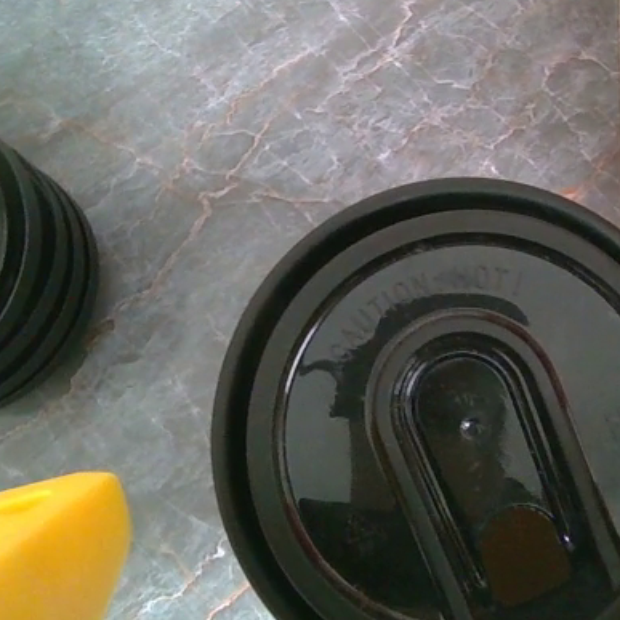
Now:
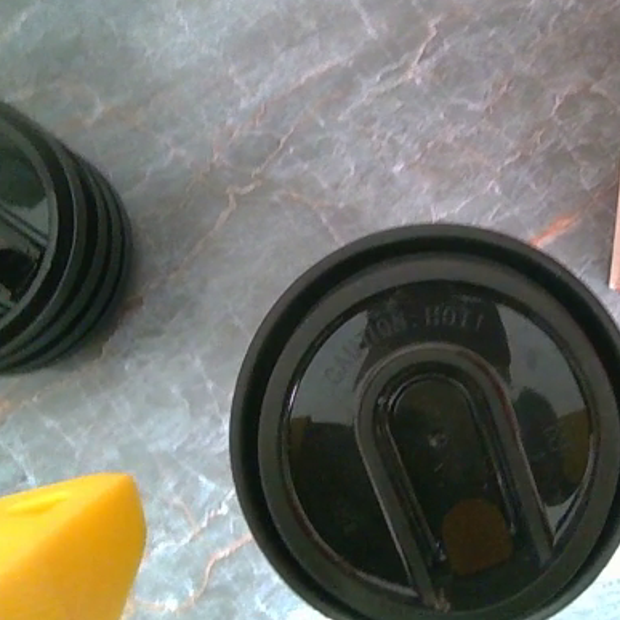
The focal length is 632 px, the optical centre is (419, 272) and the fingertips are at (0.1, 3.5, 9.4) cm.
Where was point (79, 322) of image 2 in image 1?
[38, 346]
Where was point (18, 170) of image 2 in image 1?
out of view
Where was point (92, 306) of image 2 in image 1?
[52, 327]
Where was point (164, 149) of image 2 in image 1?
[128, 159]
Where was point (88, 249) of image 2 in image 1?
[45, 258]
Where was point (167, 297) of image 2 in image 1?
[141, 317]
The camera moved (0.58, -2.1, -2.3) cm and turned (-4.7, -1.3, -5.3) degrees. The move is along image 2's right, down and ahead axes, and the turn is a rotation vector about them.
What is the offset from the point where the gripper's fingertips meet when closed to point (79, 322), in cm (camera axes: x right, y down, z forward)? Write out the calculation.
In image 1: (38, 346)
Lens distortion: small
Corrected for the turn = (38, 346) rotated by (4.7, 1.3, 5.3) degrees = (56, 259)
Shift in y = 259 − 322 = -63 px
Pixels from centre = 259 − 272 = -13 px
Depth = (focal length × move down − pixels from centre × move ahead) ÷ shift = (632 × (-2.1) − (-13) × (-2.3)) ÷ (-63) = (-1327.2 − 29.9) ÷ (-63) = -1357.1 ÷ (-63) = 21.5 cm
Right of the camera ≈ -11.7 cm
Down from the camera ≈ 1.7 cm
From the fingertips = (right, down, depth) − fingertips = (-11.7, 1.7, 21.5) − (0.1, 3.5, 9.4) = (-11.8, -1.8, 12.1) cm
If I closed now, would that point be between the fingertips? no
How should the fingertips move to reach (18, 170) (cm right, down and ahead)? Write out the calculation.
In image 1: out of view, so can't triangulate
Depth ≈ 20.6 cm
Right of the camera = (x − centre x) × depth ÷ focal length = (18 − 419) × 20.6 ÷ 632 = -13.1 cm
Down from the camera = (y − centre y) × depth ÷ focal length = (170 − 272) × 20.6 ÷ 632 = -3.3 cm
From the fingertips = (right, down, depth) − fingertips = (-13.1, -3.3, 20.6) − (0.1, 3.5, 9.4) = (-13.2, -6.8, 11.2) cm
If I closed now, would that point be between the fingertips? no
